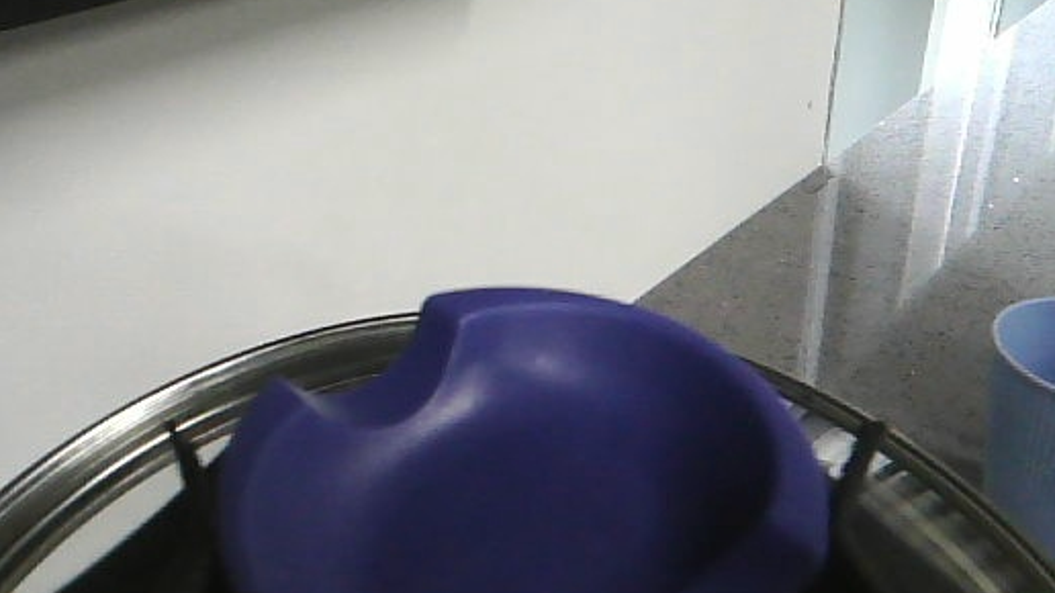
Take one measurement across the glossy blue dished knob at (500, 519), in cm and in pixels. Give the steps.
True span ≈ 5.2 cm
Endpoints: (217, 519), (829, 519)
Apparent span = 829 − 217 = 612 px
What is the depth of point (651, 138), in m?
0.640
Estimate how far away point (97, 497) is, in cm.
16.8
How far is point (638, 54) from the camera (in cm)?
59.8
